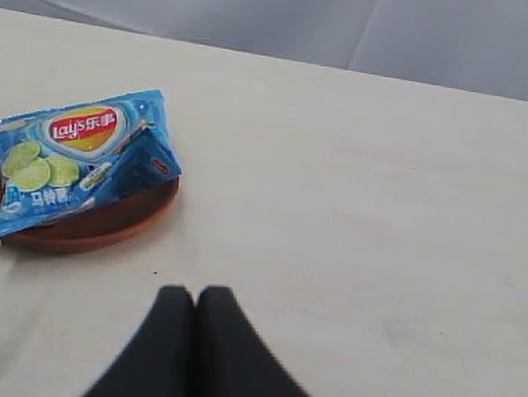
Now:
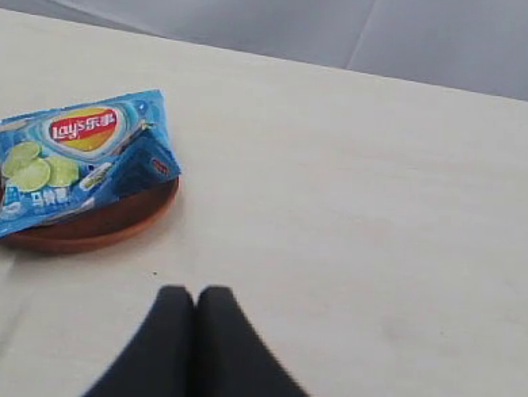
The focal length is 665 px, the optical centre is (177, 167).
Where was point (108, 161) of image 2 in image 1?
[109, 161]
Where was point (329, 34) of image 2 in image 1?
[328, 35]
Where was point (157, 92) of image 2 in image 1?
[157, 92]
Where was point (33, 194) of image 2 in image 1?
[33, 194]
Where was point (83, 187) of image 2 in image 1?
[83, 187]
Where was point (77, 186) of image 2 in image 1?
[78, 186]
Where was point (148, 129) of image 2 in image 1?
[148, 129]
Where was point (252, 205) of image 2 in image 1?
[252, 205]
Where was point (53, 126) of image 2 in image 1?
[53, 126]
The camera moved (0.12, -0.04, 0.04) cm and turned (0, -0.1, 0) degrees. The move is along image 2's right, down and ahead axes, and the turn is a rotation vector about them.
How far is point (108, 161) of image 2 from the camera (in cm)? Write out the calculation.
In image 1: (109, 161)
Lens distortion: small
With the camera's turn undone = (109, 161) rotated by (0, 0.1, 0) degrees = (110, 161)
Disparity in x = 110 - 108 = 2 px, too small to triangulate
Depth by eye ~ 40.1 cm
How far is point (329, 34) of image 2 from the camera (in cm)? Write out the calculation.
In image 1: (328, 35)
Lens distortion: small
With the camera's turn undone = (328, 35) rotated by (0, 0.1, 0) degrees = (329, 35)
Disparity in y = 35 - 34 = 1 px, too small to triangulate
Depth by eye ~ 91.4 cm
